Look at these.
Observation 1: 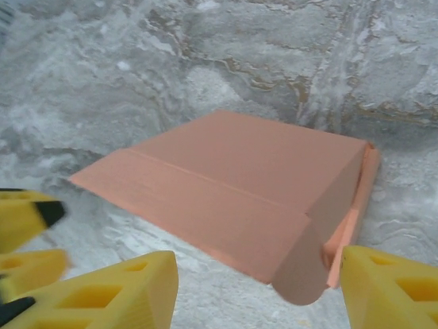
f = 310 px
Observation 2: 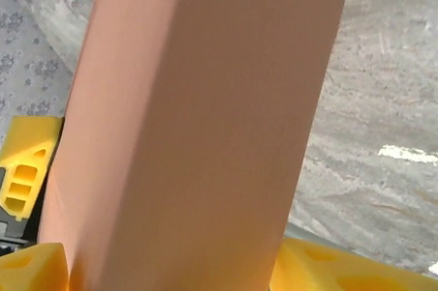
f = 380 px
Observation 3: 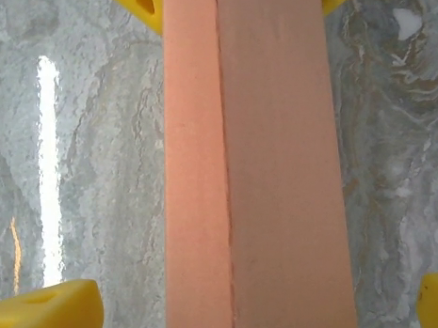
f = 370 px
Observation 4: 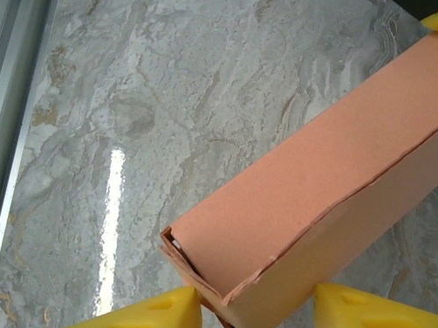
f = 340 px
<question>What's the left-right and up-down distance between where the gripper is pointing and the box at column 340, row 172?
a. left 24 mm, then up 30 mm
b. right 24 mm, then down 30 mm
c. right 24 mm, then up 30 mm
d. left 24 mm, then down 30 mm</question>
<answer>c. right 24 mm, then up 30 mm</answer>
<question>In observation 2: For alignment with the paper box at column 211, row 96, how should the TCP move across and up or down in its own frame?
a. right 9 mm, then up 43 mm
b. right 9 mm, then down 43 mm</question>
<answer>a. right 9 mm, then up 43 mm</answer>
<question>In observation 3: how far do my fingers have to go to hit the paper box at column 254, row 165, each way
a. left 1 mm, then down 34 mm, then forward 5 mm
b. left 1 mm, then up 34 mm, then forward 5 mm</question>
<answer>b. left 1 mm, then up 34 mm, then forward 5 mm</answer>
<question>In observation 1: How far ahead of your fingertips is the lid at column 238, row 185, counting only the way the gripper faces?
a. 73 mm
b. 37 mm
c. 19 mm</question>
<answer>a. 73 mm</answer>
